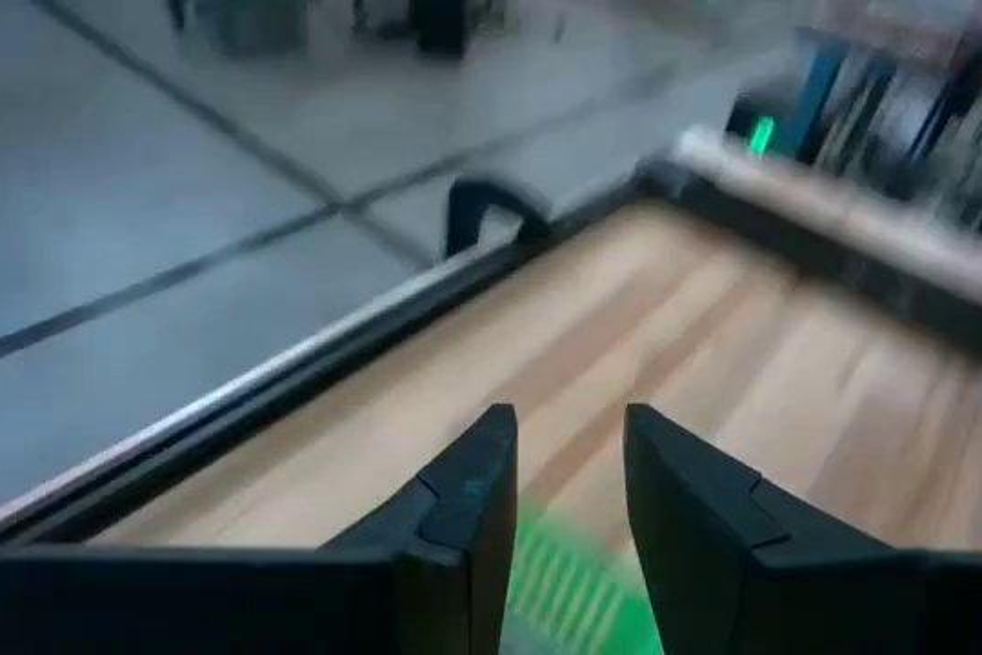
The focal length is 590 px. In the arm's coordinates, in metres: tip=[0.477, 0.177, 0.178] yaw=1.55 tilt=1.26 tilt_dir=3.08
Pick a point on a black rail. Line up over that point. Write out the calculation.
Black rail: at (330, 355)
Where the gripper would land: below the picture
Offset right in the picture ≈ -0.105 m
Offset up in the picture ≈ 0.189 m
Picture right, in the arm's axes = (cos(yaw), sin(yaw)) = (cos(1.55), sin(1.55)) = (0.021, 1.000)
Picture up, in the arm's axes = (-sin(yaw), cos(yaw)) = (-1.000, 0.021)
Move = offset right × picture right + offset up × picture up = -0.105 × (0.021, 1.000) + 0.189 × (-1.000, 0.021) = (-0.191, -0.101) m
New position = tip + move = (0.477, 0.177) + (-0.191, -0.101) = (0.286, 0.076) m
Distance to move = √((-0.191)² + (-0.101)²) = 0.216 m
Lined up already (within 0.02 m)? 0.216 ≥ 0.02, so no
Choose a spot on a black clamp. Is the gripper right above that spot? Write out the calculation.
Black clamp: at (486, 201)
Where the gripper would land: below the picture
Offset right in the picture ≈ -0.024 m
Offset up in the picture ≈ 0.353 m
Picture right, in the arm's axes = (cos(yaw), sin(yaw)) = (cos(1.55), sin(1.55)) = (0.021, 1.000)
Picture up, in the arm's axes = (-sin(yaw), cos(yaw)) = (-1.000, 0.021)
Move = offset right × picture right + offset up × picture up = -0.024 × (0.021, 1.000) + 0.353 × (-1.000, 0.021) = (-0.354, -0.017) m
New position = tip + move = (0.477, 0.177) + (-0.354, -0.017) = (0.123, 0.160) m
Distance to move = √((-0.354)² + (-0.017)²) = 0.354 m
Lined up (within 0.02 m)? 0.354 ≥ 0.02, so no
